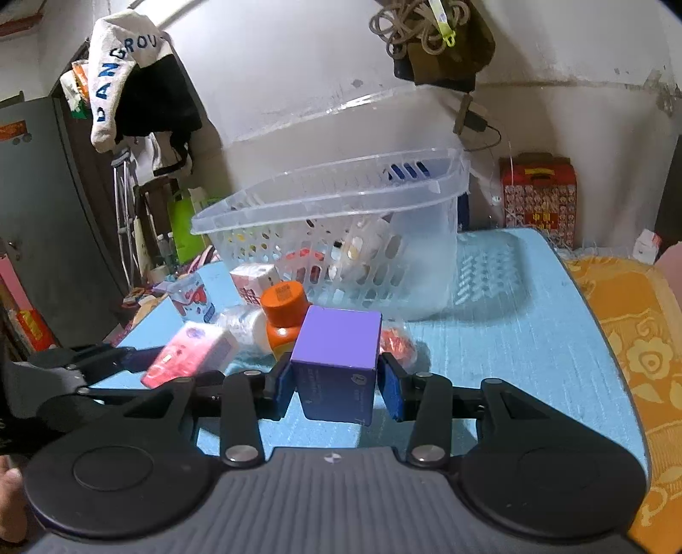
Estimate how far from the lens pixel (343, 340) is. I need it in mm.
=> around 124 mm
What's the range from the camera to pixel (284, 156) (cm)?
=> around 109.7 cm
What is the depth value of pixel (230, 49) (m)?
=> around 0.910 m
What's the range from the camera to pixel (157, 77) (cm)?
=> around 90.0 cm
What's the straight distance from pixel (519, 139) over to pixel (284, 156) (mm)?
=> around 819 mm
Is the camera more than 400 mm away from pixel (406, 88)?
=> yes
